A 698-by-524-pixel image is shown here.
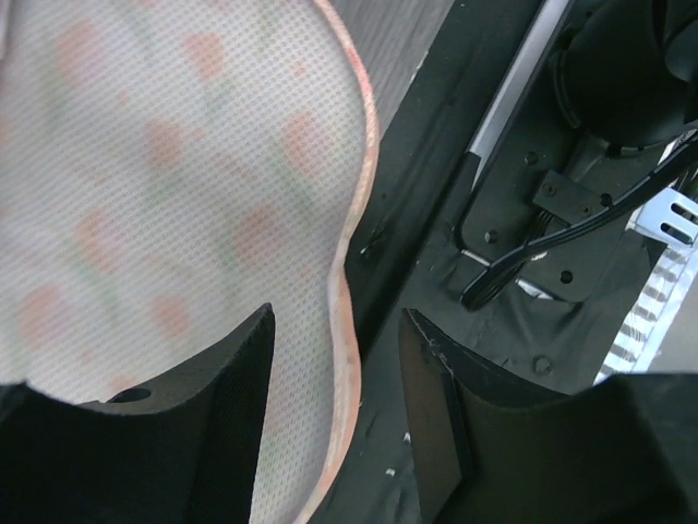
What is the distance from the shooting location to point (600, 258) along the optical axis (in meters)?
0.198

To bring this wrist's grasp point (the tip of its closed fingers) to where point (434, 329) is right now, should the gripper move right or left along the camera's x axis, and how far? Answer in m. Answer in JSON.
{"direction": "right", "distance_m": 0.027}

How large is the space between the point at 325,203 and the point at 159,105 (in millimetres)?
87

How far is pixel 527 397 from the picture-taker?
70 millimetres

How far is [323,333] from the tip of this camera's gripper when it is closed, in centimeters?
5.3

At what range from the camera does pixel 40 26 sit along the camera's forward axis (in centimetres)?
18.9

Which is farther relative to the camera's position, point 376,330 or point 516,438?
point 376,330

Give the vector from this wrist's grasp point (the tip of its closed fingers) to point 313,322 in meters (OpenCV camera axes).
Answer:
(-0.014, 0.009, 0.050)

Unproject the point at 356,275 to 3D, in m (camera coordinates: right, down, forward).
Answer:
(0.003, 0.006, 0.210)

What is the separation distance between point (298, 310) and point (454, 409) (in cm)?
12.8

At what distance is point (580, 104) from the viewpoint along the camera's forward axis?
0.185 m

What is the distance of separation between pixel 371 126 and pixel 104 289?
0.143 metres

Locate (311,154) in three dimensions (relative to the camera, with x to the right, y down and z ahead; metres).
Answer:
(-0.018, -0.051, 0.197)

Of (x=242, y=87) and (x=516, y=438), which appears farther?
(x=242, y=87)

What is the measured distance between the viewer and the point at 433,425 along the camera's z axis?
0.096 meters

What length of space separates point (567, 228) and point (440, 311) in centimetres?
6.6

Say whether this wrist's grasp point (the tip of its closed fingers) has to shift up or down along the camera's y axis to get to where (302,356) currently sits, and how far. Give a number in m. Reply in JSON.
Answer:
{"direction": "down", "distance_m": 0.025}

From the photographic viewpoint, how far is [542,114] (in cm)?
19.7

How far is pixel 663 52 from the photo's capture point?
0.141m

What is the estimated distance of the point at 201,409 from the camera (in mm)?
70

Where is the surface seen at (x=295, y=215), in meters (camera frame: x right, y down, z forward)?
(-0.025, -0.022, 0.198)

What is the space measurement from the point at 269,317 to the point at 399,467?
112 mm

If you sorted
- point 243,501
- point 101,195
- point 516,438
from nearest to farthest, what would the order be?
point 516,438
point 243,501
point 101,195

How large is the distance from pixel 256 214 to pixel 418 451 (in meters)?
0.126

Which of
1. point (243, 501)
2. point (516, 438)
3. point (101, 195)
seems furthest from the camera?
point (101, 195)

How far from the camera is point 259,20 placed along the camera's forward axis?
0.636 feet

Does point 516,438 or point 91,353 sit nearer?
point 516,438
